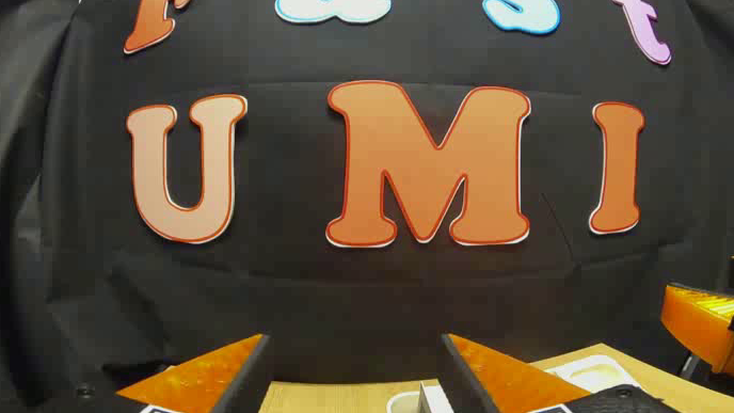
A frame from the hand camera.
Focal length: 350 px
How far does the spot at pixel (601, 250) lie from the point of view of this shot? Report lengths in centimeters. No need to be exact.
Estimated at 63 cm.
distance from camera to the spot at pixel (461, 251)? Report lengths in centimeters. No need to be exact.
Close to 63 cm.
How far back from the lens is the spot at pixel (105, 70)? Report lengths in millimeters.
It's 570 mm away.
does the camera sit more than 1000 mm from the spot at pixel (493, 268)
No.
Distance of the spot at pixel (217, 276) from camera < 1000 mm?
Yes.
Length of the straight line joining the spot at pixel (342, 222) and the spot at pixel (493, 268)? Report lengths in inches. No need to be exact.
Around 12 in, point to point.
